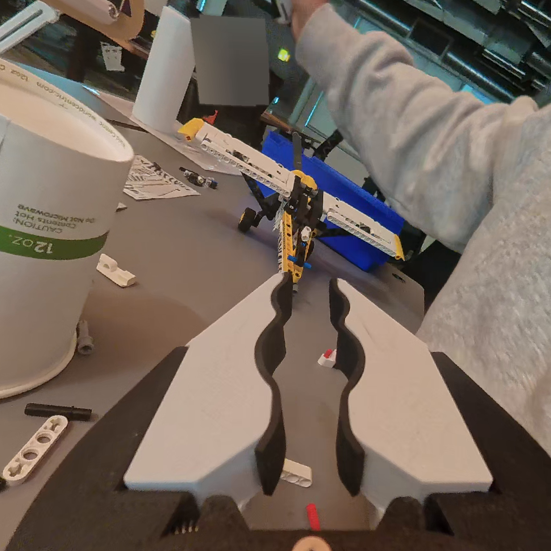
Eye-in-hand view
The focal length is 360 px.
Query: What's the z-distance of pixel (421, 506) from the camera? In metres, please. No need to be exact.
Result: 0.06 metres.
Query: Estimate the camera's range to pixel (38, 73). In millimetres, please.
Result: 659 millimetres.
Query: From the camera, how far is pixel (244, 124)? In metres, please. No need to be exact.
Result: 2.71 metres.
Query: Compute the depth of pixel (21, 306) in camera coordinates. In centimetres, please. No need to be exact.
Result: 15 centimetres.
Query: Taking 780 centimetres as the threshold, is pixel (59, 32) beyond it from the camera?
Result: No.
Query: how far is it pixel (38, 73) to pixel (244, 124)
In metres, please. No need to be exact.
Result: 2.18 metres.
